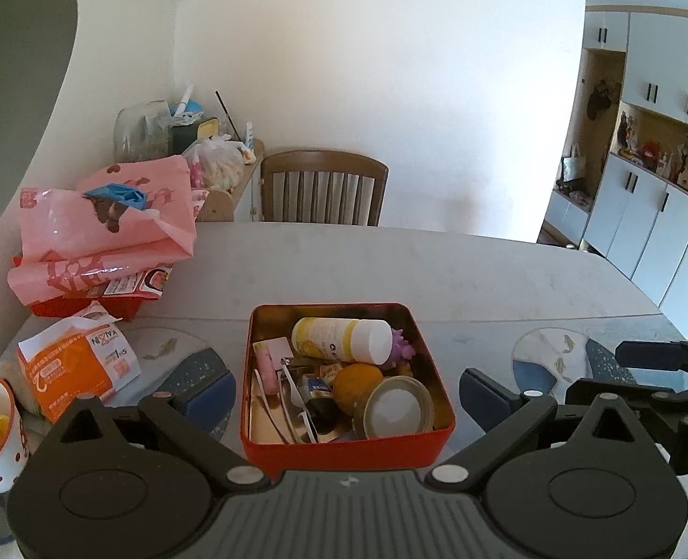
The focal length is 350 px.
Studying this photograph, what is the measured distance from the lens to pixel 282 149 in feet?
4.025

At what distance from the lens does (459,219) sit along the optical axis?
144.7 cm

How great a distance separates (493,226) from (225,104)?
1236 millimetres

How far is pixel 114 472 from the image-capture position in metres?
0.050

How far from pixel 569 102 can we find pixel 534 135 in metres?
0.259

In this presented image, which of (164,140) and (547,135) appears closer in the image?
(164,140)

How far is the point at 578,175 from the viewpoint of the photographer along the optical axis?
2.681 metres

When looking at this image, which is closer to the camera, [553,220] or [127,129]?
[127,129]

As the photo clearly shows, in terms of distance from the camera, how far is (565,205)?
2.657m

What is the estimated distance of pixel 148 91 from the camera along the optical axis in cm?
81.7

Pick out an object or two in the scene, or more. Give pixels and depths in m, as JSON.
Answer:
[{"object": "worktop", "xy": [399, 267], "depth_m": 0.610}, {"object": "red tin", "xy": [347, 444], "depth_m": 0.251}]

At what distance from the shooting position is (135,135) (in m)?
0.640

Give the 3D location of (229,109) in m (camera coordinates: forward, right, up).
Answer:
(1.113, -0.416, 0.620)

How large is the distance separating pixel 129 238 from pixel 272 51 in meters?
1.011

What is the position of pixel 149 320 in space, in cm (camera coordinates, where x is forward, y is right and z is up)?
(43.2, -27.3, -5.6)

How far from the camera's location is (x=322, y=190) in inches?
50.16

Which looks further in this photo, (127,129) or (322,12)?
(322,12)

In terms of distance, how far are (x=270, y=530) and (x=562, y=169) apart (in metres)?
3.524
